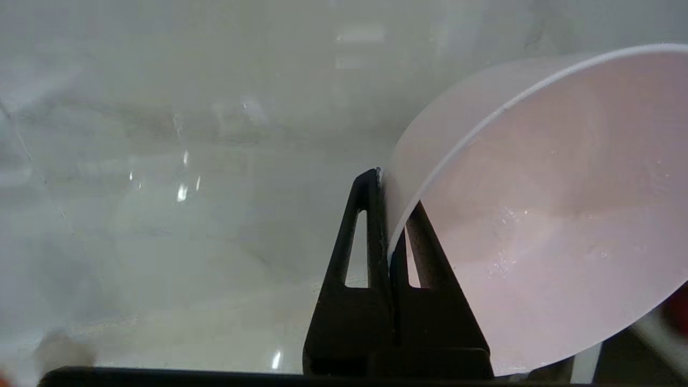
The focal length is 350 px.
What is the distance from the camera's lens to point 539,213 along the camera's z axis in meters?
0.174

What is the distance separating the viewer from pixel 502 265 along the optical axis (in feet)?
0.585

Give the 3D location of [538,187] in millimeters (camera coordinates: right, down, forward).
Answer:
(94, -5, 168)

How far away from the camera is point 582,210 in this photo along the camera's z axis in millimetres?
168

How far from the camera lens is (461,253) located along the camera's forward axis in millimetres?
178

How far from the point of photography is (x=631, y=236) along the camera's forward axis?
15.6cm

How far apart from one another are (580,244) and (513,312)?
0.047 metres

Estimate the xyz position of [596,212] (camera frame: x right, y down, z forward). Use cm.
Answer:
(12.0, 0.6, 16.5)

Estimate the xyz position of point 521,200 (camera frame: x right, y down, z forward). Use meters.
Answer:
(0.087, 0.001, 0.171)

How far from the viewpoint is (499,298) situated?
6.82 inches

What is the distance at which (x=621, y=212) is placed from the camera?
0.158 metres

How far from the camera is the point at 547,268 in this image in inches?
6.80

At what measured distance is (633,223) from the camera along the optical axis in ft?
0.508
